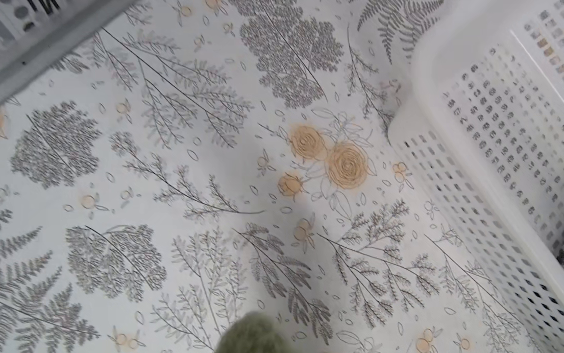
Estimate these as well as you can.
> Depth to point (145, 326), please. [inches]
9.6 in
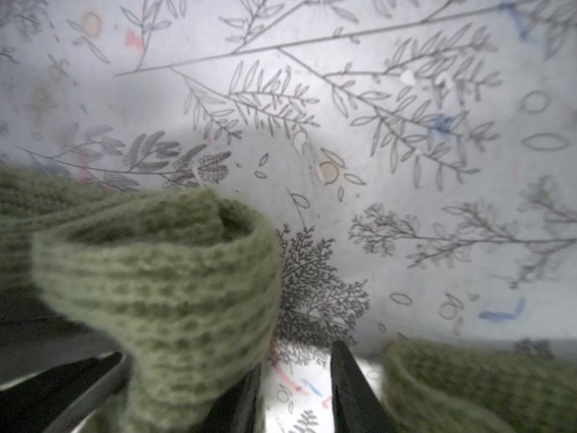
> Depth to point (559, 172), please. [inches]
2.8 in
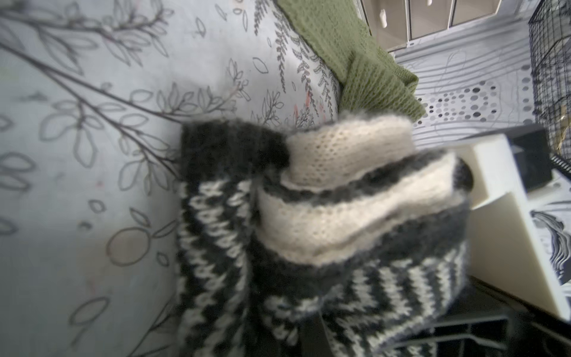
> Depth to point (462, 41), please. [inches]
22.7 in
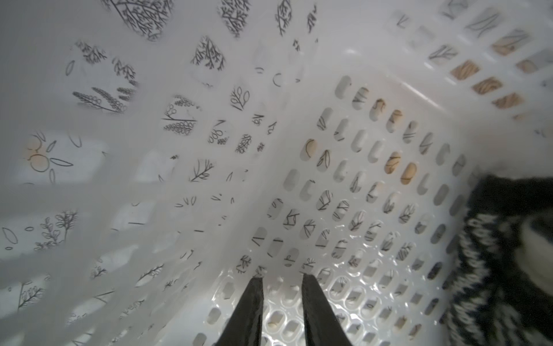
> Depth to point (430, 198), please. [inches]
4.2 in
